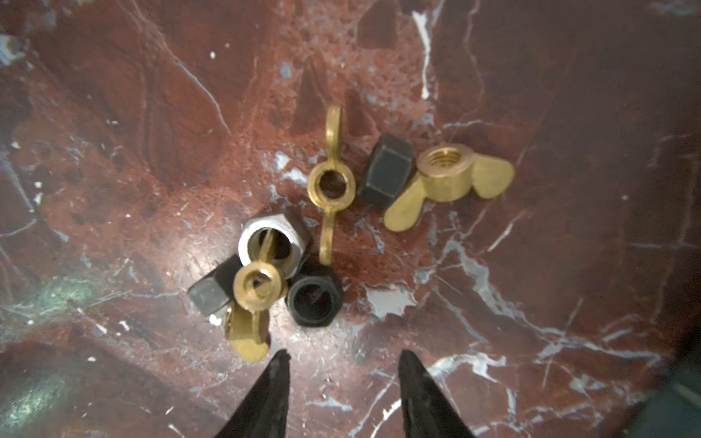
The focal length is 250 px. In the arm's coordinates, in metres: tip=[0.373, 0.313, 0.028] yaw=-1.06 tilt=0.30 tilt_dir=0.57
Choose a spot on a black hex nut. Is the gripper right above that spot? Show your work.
Black hex nut: pixel (313, 300)
Going straight down, the gripper lands at: (346, 334)
Offset right in the picture ≈ -0.014 m
Offset up in the picture ≈ 0.018 m
Picture right, in the arm's axes = (cos(yaw), sin(yaw)) = (cos(-1.06), sin(-1.06)) = (0.489, -0.872)
Picture up, in the arm's axes = (-sin(yaw), cos(yaw)) = (0.872, 0.489)
Move = offset right · picture right + offset up · picture up = -0.014 · (0.489, -0.872) + 0.018 · (0.872, 0.489) = (0.009, 0.021) m
Target = tip + move = (0.373, 0.313) + (0.009, 0.021) = (0.382, 0.334) m
Length of the move = √(0.009² + 0.021²) = 0.023 m
Lined up (within 0.02 m)? 0.023 ≥ 0.02, so no
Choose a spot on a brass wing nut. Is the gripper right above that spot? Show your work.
Brass wing nut: pixel (258, 283)
Going straight down, the gripper lands at: (346, 334)
Offset right in the picture ≈ -0.031 m
Offset up in the picture ≈ 0.031 m
Picture right, in the arm's axes = (cos(yaw), sin(yaw)) = (cos(-1.06), sin(-1.06)) = (0.489, -0.872)
Picture up, in the arm's axes = (-sin(yaw), cos(yaw)) = (0.872, 0.489)
Move = offset right · picture right + offset up · picture up = -0.031 · (0.489, -0.872) + 0.031 · (0.872, 0.489) = (0.012, 0.042) m
Target = tip + move = (0.373, 0.313) + (0.012, 0.042) = (0.385, 0.355) m
Length of the move = √(0.012² + 0.042²) = 0.044 m
Lined up (within 0.02 m)? 0.044 ≥ 0.02, so no
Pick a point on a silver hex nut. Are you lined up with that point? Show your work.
Silver hex nut: pixel (271, 243)
Going straight down, the gripper lands at: (346, 334)
Offset right in the picture ≈ -0.028 m
Offset up in the picture ≈ 0.043 m
Picture right, in the arm's axes = (cos(yaw), sin(yaw)) = (cos(-1.06), sin(-1.06)) = (0.489, -0.872)
Picture up, in the arm's axes = (-sin(yaw), cos(yaw)) = (0.872, 0.489)
Move = offset right · picture right + offset up · picture up = -0.028 · (0.489, -0.872) + 0.043 · (0.872, 0.489) = (0.024, 0.045) m
Target = tip + move = (0.373, 0.313) + (0.024, 0.045) = (0.397, 0.358) m
Length of the move = √(0.024² + 0.045²) = 0.051 m
Lined up (within 0.02 m)? 0.051 ≥ 0.02, so no
